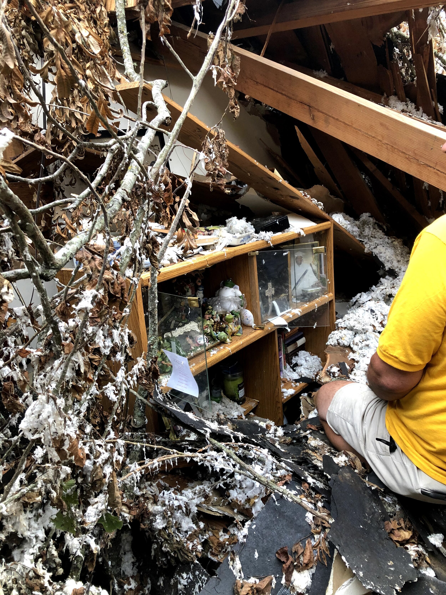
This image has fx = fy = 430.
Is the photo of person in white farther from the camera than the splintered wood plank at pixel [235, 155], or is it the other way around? the photo of person in white
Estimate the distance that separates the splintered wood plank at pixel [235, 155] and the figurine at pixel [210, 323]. 69 centimetres
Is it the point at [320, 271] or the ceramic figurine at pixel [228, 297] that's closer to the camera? the ceramic figurine at pixel [228, 297]
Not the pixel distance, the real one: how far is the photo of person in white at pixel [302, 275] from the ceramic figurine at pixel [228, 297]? 51 centimetres
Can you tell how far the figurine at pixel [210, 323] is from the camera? 178 centimetres
